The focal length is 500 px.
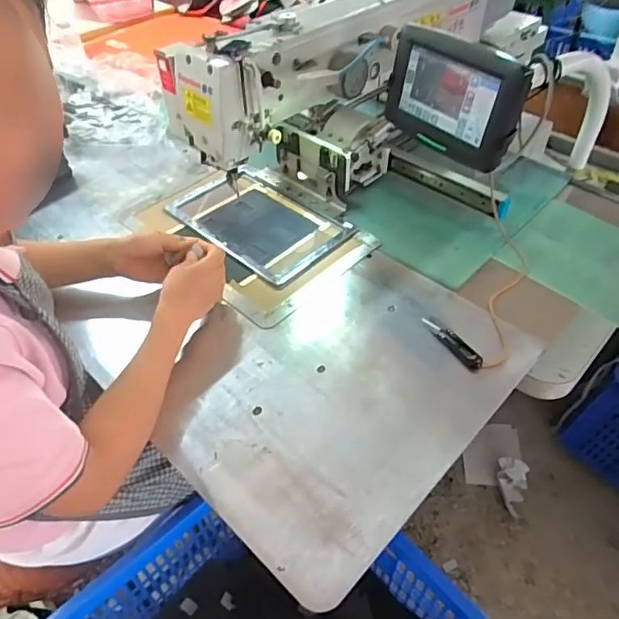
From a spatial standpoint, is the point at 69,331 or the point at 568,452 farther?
the point at 568,452

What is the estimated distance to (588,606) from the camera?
118.9 cm

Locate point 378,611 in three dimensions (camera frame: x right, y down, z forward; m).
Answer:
(0.118, 0.516, 0.863)

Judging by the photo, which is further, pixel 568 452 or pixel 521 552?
pixel 568 452

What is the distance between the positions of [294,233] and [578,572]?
46.30 inches

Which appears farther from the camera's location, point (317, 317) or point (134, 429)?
point (317, 317)

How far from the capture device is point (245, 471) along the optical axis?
553 mm

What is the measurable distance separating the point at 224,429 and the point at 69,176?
2.215 ft

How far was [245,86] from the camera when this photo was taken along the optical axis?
752mm

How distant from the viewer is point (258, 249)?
2.746 feet

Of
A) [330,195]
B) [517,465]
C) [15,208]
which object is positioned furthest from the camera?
[517,465]

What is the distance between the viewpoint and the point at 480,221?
0.88m

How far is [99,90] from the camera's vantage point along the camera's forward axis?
126.9 centimetres

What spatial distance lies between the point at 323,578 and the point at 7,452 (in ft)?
1.00

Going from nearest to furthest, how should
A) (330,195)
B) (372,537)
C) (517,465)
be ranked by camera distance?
(372,537) < (330,195) < (517,465)

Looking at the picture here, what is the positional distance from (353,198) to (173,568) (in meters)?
0.71

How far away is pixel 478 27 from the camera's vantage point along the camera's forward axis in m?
1.21

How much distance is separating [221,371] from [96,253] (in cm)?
23.5

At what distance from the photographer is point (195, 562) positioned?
84.9 cm

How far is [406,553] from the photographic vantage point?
701 millimetres

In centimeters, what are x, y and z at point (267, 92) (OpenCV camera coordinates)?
(-6.6, -33.6, 78.1)

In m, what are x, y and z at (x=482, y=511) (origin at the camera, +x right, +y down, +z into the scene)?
(0.478, 0.558, 1.390)

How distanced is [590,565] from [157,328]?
1317 mm
